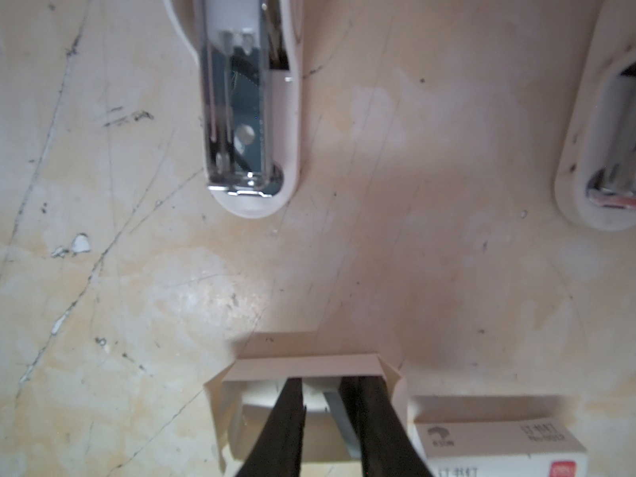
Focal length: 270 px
- The opened white card tray at (305,366) sideways from the fingers: how far?
- For the opened white card tray at (305,366): 0.7 cm left.
- If I wanted my jaws lined up with the white box sleeve at (495,437), how far would I slide sideways?
- 6.1 cm right or so.
- Please tell me the depth of the opened white card tray at (305,366) as seen from the camera.
- Approximately 9.4 cm.
- What is the depth value of the white box sleeve at (495,437)?
- 9.6 cm, roughly.
